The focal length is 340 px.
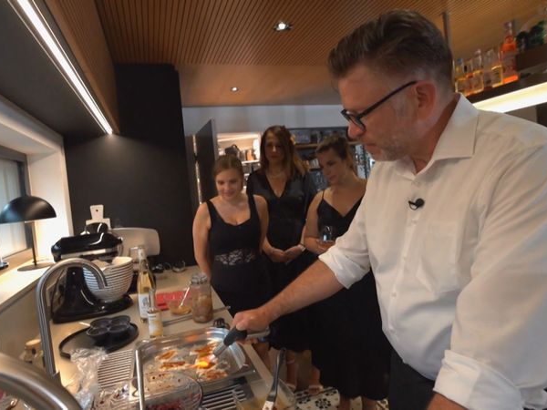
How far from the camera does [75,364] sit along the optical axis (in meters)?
1.05

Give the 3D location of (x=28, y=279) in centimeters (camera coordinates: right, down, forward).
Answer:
(-119, 36, 157)

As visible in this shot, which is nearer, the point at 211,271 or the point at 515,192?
the point at 515,192

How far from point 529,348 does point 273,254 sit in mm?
1682

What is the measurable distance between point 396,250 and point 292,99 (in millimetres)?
3989

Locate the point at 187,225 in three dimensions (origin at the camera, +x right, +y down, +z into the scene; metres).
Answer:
(-0.74, 0.17, 2.82)

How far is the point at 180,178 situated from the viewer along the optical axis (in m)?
2.77

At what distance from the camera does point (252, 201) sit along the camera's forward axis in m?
2.03

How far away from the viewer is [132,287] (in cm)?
201

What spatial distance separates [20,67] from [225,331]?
1.09 meters

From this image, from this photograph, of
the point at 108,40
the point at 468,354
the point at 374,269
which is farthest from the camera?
the point at 108,40

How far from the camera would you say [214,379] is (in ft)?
2.91

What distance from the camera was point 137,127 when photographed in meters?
2.67

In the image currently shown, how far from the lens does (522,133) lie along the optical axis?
0.74 metres

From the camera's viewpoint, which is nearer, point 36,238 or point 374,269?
point 374,269

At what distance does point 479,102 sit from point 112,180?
8.25 ft

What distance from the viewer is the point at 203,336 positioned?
1.13m

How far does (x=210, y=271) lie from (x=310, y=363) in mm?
1126

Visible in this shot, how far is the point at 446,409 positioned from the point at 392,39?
0.76 meters

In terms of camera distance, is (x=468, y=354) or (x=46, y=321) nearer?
(x=468, y=354)

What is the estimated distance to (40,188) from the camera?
2398 mm

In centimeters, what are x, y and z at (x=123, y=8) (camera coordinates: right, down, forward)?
(-86, -112, 188)

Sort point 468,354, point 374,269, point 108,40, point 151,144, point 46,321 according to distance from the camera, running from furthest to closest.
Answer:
point 151,144, point 108,40, point 374,269, point 46,321, point 468,354
